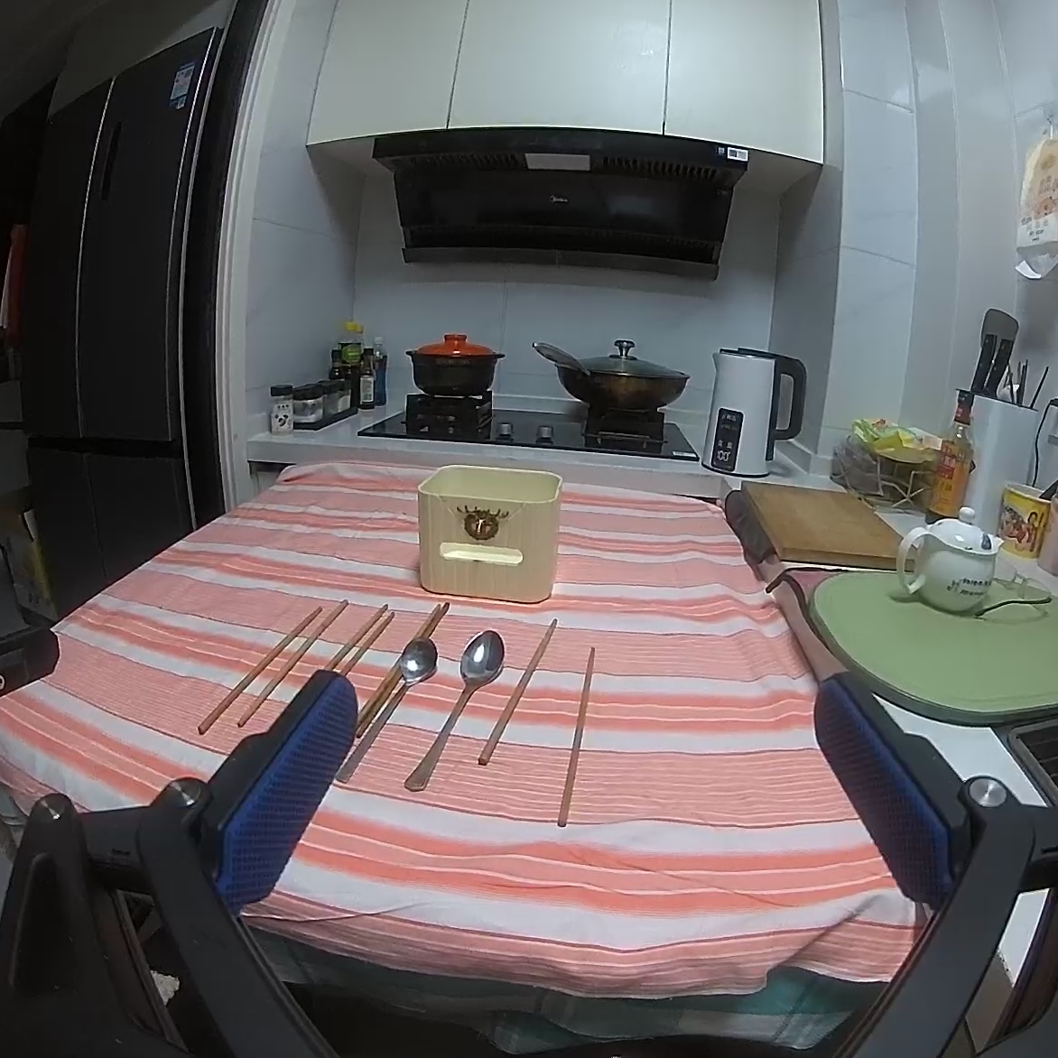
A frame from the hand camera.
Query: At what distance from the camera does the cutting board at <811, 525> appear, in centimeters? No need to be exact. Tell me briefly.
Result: 74 cm from the camera.
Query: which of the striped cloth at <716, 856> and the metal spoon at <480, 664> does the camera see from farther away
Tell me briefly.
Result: I'd go with the metal spoon.
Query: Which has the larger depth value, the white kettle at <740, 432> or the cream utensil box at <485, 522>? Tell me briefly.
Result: It would be the white kettle.
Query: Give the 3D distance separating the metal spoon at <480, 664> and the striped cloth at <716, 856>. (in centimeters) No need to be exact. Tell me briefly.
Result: Looks like 27 cm.
